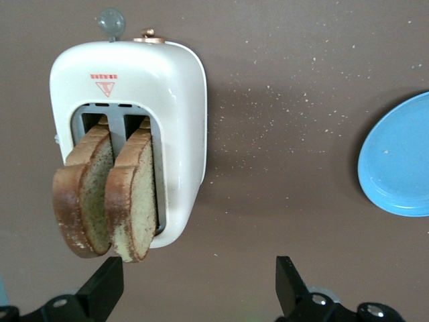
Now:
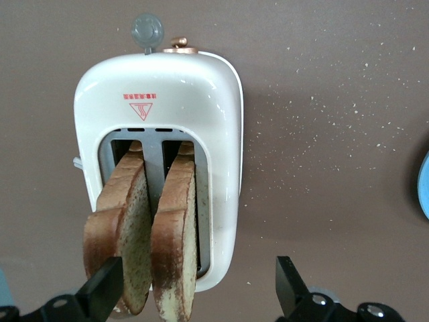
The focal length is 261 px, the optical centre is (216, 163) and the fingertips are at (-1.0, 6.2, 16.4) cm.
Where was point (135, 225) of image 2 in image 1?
[99, 182]
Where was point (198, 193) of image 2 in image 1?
[155, 160]
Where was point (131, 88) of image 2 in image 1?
[97, 70]
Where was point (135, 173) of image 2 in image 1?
[100, 140]
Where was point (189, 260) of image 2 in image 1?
[143, 213]
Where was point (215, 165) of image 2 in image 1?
[167, 136]
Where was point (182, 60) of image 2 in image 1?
[140, 48]
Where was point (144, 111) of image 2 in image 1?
[108, 89]
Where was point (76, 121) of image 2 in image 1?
[51, 97]
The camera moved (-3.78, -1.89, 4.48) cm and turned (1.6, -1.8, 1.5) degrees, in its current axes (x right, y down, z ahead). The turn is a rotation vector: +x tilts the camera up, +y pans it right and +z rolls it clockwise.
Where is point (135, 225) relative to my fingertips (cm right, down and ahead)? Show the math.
Match in image 1: (99, 182)
Lens distortion: small
With the camera's turn undone = (99, 182) rotated by (-1.6, 1.8, -1.5) degrees = (109, 192)
Parallax in y = 192 - 225 = -33 px
Pixels from centre = 192 - 163 = 29 px
Depth = (focal length * move down - pixels from centre * move ahead) / parallax = (261 * (-1.89) - 29 * 4.48) / (-33) = (-493.29 - 129.92) / (-33) = -623.21 / (-33) = 18.9 cm
Right of the camera = (x - centre x) * depth / focal length = (135 - 216) * 18.9 / 261 = -5.9 cm
Down from the camera = (y - centre y) * depth / focal length = (225 - 163) * 18.9 / 261 = 4.5 cm
From the fingertips = (right, down, depth) - fingertips = (-5.9, 4.5, 18.9) - (-1.0, 6.2, 16.4) = (-4.9, -1.7, 2.5) cm
Between the fingers? no
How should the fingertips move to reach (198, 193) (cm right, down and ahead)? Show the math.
Match in image 1: (155, 160)
Lens distortion: small
With the camera's turn undone = (155, 160) rotated by (-1.6, 1.8, -1.5) degrees = (164, 169)
Parallax in x = 164 - 198 = -34 px
Pixels from centre = 164 - 216 = -52 px
Depth = (focal length * move right - pixels from centre * move ahead) / parallax = (261 * (-3.78) - (-52) * 4.48) / (-34) = (-986.58 - (-232.96)) / (-34) = -753.62 / (-34) = 22.2 cm
Right of the camera = (x - centre x) * depth / focal length = (198 - 216) * 22.2 / 261 = -1.5 cm
Down from the camera = (y - centre y) * depth / focal length = (193 - 163) * 22.2 / 261 = 2.6 cm
From the fingertips = (right, down, depth) - fingertips = (-1.5, 2.6, 22.2) - (-1.0, 6.2, 16.4) = (-0.5, -3.6, 5.8) cm
Between the fingers? no
